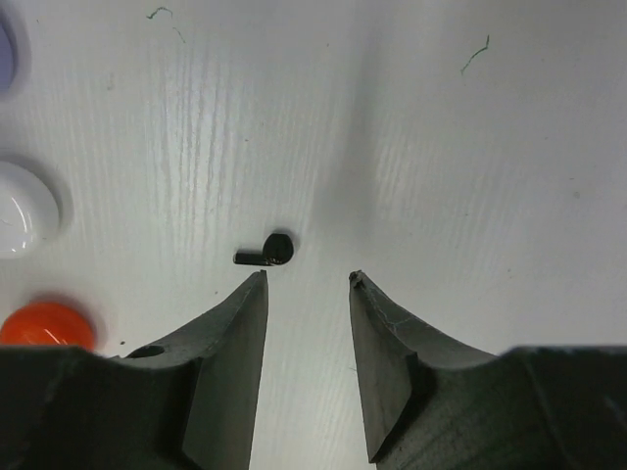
Estimate the distance that separates the surface at <594, 62> and the surface at <366, 83>. I need it in meters.
0.096
How far is the surface at <93, 14> from me, looking through this camera? I need it in meters.
0.162
What's the z-distance of the surface at <366, 83> from the camera? I need it in meters.
0.168
how far between the surface at <430, 83> and the surface at <93, 14>
I need it in meters.
0.148
